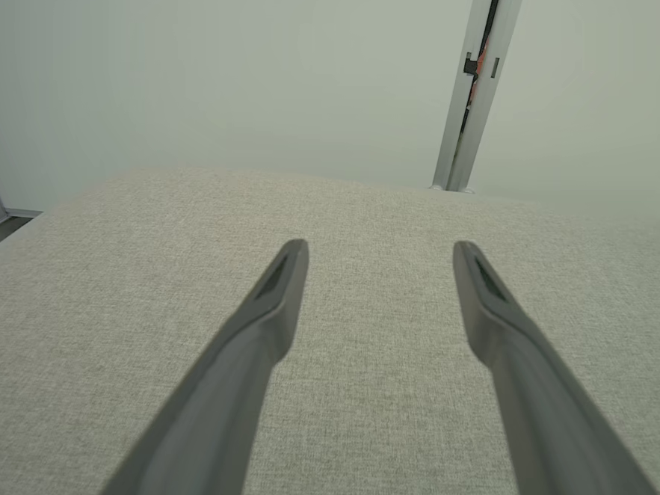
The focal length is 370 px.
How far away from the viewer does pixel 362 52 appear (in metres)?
0.629

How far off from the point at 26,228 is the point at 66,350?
200 mm

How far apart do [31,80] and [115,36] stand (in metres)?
0.207

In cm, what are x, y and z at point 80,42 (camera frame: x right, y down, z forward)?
(-44.9, -36.9, 67.2)

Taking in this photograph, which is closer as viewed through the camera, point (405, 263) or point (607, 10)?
point (405, 263)

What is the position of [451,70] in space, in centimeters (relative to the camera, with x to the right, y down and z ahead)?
(21.9, -32.2, 62.8)

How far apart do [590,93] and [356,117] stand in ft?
1.459

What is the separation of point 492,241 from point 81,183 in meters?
0.867

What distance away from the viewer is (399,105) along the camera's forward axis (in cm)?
67.4

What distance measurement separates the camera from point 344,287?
0.278 m

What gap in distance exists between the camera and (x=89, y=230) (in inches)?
13.46

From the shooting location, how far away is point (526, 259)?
1.041 feet

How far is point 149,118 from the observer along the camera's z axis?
739mm

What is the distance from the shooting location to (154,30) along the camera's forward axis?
64.7cm

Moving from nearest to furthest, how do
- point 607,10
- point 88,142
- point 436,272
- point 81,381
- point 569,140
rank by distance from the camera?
point 81,381, point 436,272, point 607,10, point 569,140, point 88,142

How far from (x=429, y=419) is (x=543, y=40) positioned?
0.677 metres

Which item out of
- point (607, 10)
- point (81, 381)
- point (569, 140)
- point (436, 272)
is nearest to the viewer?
point (81, 381)

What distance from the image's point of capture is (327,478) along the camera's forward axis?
179 mm

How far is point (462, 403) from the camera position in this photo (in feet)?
0.679

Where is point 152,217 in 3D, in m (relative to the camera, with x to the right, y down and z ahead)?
(-0.164, -0.029, 0.356)

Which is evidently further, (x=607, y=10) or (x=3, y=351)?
(x=607, y=10)

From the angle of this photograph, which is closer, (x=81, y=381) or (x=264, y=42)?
(x=81, y=381)

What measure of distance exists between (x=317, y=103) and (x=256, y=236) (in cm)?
44.6
